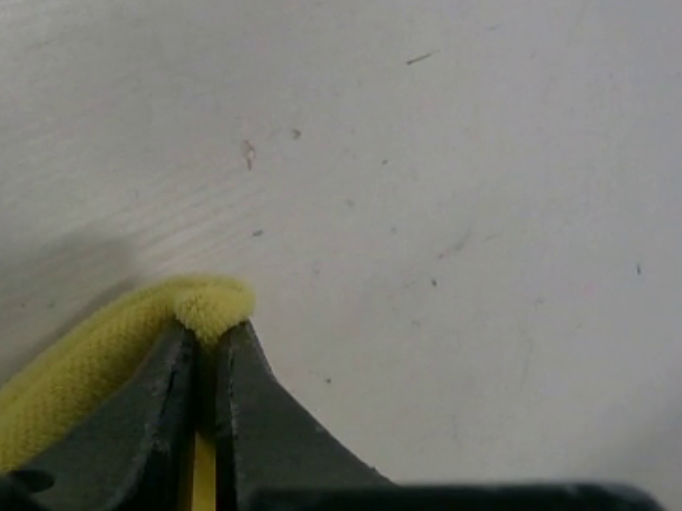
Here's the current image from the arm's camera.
- Compute the depth of the spot at (x=523, y=270) in camera coordinates. Give it in inches. Number only.
= 10
- What is the depth value of the spot at (x=439, y=420)? Give it in inches. Number only.
= 9
- Checking: how far is the spot at (x=170, y=435) from my camera right now? Give it in inches. Number only.
= 4
- Is the distance from the camera to the spot at (x=443, y=274) greater than the distance to the spot at (x=244, y=175)? Yes or no?
= Yes
- How far away does the spot at (x=309, y=313) sit from the point where this was shot? Give it in inches. Number only.
= 8
- What distance separates the spot at (x=443, y=274) from the spot at (x=170, y=435)? Give it in inches. Number only.
= 6
- I'm wondering how far the spot at (x=523, y=270) is from the spot at (x=244, y=175). Give it in inches. Number only.
= 5
